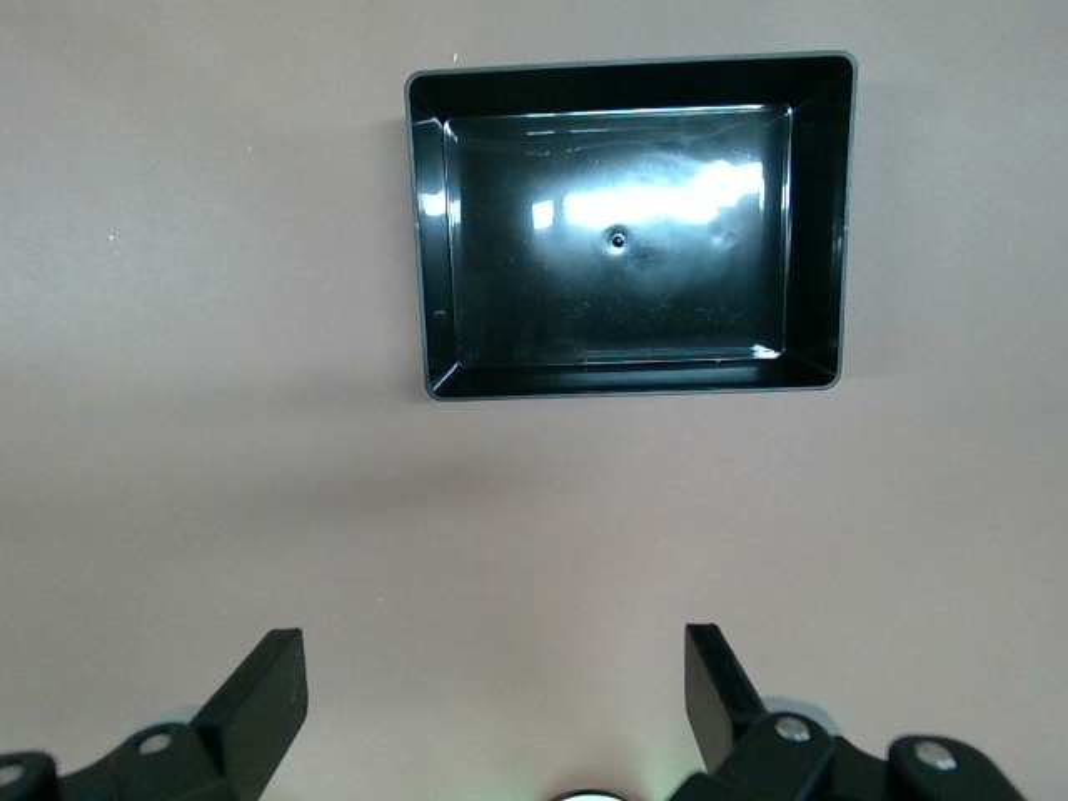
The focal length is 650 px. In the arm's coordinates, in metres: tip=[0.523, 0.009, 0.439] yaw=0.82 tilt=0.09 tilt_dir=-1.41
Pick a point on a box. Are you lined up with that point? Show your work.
Box: at (429, 234)
Going straight down, the gripper lands at: (547, 385)
Error right in the picture: about -0.098 m
Error up in the picture: about 0.129 m
Picture right, in the arm's axes = (cos(yaw), sin(yaw)) = (cos(0.82), sin(0.82)) = (0.682, 0.731)
Picture up, in the arm's axes = (-sin(yaw), cos(yaw)) = (-0.731, 0.682)
Move = error right * picture right + error up * picture up = -0.098 * (0.682, 0.731) + 0.129 * (-0.731, 0.682) = (-0.161, 0.016) m
Target = tip + move = (0.523, 0.009) + (-0.161, 0.016) = (0.362, 0.025) m
Length of the move = sqrt((-0.161)^2 + 0.016^2) = 0.162 m
Lined up (within 0.02 m)? 0.162 >= 0.02, so no
